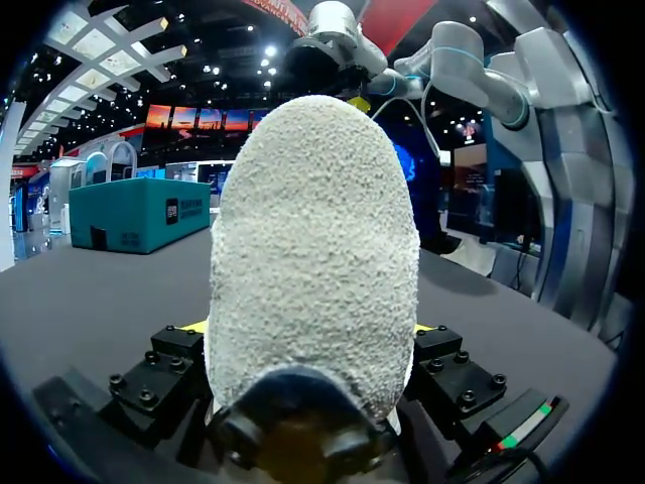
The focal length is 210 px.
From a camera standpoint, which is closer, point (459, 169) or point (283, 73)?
point (459, 169)

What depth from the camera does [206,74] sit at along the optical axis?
365.7cm

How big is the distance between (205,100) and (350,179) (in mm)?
6967

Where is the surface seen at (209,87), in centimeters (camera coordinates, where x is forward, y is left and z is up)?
(419.0, 292.7, 425.0)

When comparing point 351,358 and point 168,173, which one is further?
point 168,173

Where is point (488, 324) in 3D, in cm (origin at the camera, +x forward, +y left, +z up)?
(15.4, -17.9, -8.5)

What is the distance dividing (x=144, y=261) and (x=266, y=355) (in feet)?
1.145

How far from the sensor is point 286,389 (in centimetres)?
4.2

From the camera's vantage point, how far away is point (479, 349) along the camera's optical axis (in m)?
0.120

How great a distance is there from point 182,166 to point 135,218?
6.004m

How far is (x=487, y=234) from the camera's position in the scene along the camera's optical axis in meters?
1.753

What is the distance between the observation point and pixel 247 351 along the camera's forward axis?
4.6 cm

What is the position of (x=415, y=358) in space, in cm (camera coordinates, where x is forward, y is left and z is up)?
(6.5, -3.8, -4.4)

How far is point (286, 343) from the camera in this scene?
47 mm

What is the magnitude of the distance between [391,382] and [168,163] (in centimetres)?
658.4

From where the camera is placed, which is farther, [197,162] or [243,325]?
[197,162]

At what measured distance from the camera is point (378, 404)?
0.152 ft

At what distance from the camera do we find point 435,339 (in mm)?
68

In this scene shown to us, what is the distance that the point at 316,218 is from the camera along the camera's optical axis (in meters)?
0.051

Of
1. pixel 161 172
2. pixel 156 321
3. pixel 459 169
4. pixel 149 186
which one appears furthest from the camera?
pixel 161 172

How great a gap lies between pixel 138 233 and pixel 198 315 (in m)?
0.263

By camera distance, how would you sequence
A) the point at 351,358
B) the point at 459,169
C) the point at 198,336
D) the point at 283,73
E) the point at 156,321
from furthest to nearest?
1. the point at 283,73
2. the point at 459,169
3. the point at 156,321
4. the point at 198,336
5. the point at 351,358

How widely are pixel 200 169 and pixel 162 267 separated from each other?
596.6 cm
